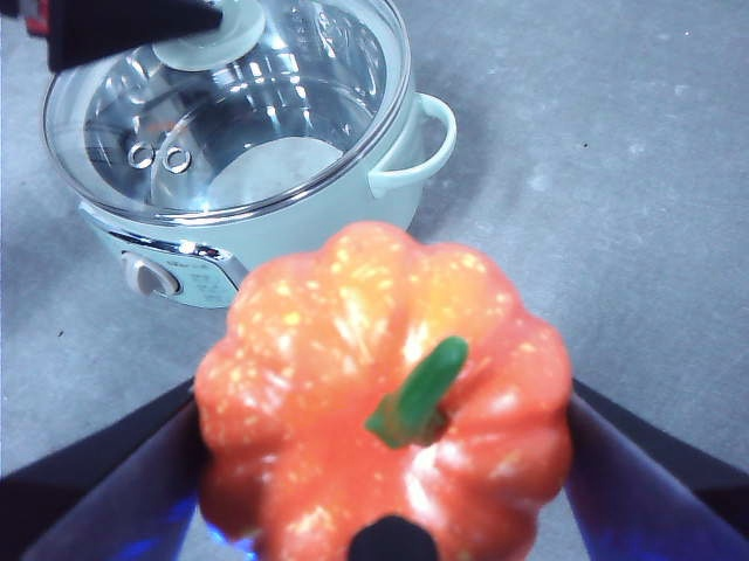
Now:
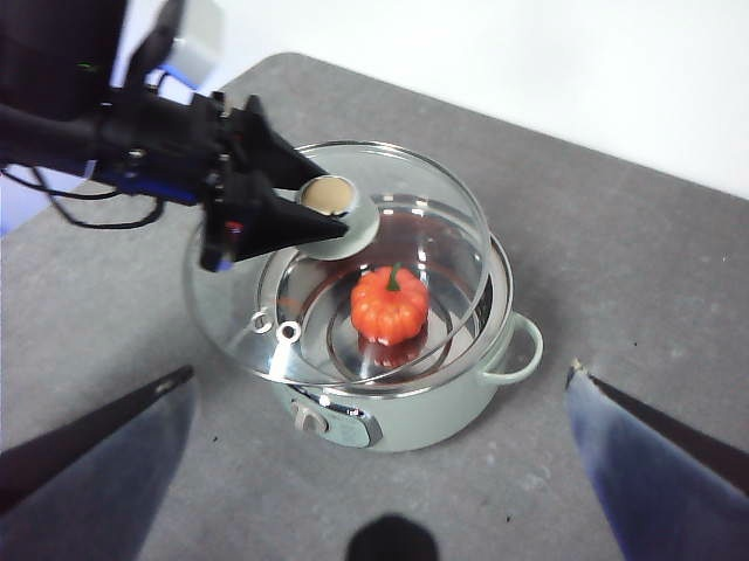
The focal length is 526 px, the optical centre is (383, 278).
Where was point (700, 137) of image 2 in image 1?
out of view
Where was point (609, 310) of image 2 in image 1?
[551, 111]
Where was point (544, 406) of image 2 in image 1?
[478, 232]
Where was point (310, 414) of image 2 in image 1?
[144, 266]
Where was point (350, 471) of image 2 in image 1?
hidden
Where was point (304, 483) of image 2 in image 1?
[179, 368]
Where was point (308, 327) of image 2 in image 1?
[158, 174]
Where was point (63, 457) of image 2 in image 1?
on the gripper
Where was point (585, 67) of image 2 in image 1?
out of view
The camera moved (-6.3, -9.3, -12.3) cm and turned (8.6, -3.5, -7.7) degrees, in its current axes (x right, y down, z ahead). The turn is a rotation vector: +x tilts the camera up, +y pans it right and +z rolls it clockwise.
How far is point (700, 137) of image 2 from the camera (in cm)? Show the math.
In image 1: out of view, so can't triangulate
Depth ≈ 68.1 cm
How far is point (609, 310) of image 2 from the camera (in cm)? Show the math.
In image 1: (551, 111)
Lens distortion: small
Corrected for the turn = (551, 111) rotated by (-8.6, 3.5, 7.7) degrees = (597, 217)
Parallax in y = 217 − 310 = -93 px
Pixels from centre = 217 − 278 = -61 px
Depth = (focal length × move down − pixels from centre × move ahead) / parallax = (526 × (-9.3) − (-61) × (-12.3)) / (-93) = (-4891.8 − 750.3) / (-93) = -5642.1 / (-93) = 60.7 cm
